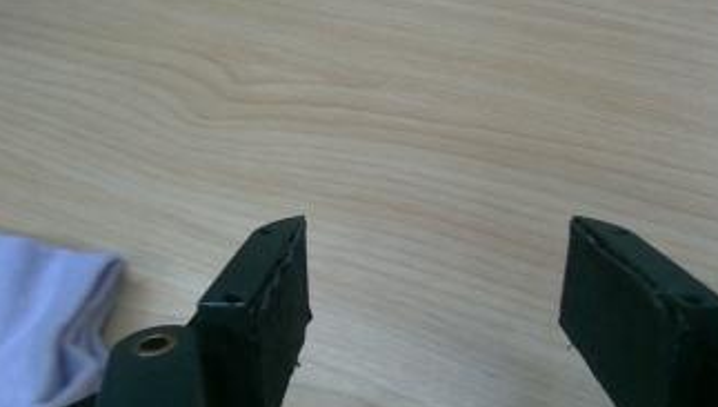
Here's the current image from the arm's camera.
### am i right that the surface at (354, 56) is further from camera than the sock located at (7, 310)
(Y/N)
Y

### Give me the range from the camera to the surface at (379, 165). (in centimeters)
18.3

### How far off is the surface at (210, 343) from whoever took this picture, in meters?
0.071

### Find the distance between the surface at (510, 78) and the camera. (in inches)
7.9

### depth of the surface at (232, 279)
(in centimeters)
7.7

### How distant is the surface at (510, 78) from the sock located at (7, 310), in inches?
7.9

